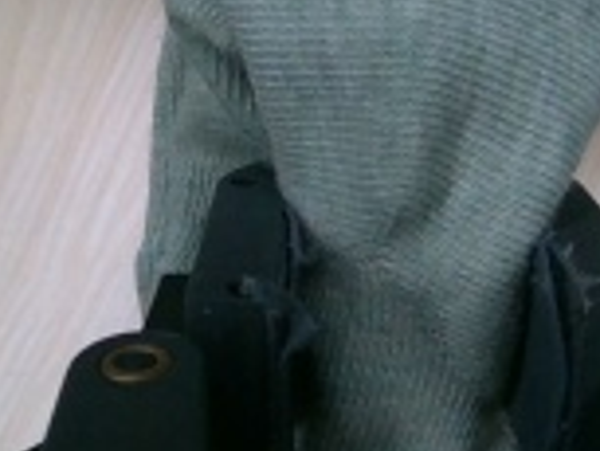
Q: distance from camera to the grey-green ribbed knit sock at (413, 111), in inches?
A: 3.5 inches
Q: Could you estimate how far the spot at (249, 241) is from the camera, in inches?
A: 3.5 inches
Q: Depth to the spot at (256, 433), please. Answer in inches.
A: 3.2 inches
Q: Please report the distance between the lens and the spot at (527, 25). Answer in inches.
A: 3.5 inches
Q: Which is closer to where the photo was taken from, the spot at (405, 115) or the spot at (107, 433)?
A: The spot at (107, 433)
